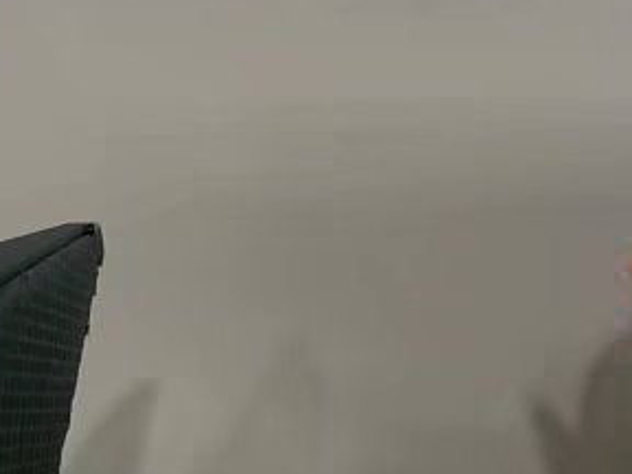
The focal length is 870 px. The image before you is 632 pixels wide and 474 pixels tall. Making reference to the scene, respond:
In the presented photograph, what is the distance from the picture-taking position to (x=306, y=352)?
0.632 feet

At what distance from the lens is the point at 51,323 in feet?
0.292

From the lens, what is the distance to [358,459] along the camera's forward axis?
0.559 ft

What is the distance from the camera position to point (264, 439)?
17.3 cm

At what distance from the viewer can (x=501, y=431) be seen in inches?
7.01

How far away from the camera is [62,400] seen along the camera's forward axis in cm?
9.4

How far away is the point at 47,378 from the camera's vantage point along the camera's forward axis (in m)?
0.088

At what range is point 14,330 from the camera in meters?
0.078

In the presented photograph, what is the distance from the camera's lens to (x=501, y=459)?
0.172 metres

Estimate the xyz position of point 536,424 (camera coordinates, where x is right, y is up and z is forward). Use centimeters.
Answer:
(4.6, -3.9, 18.0)
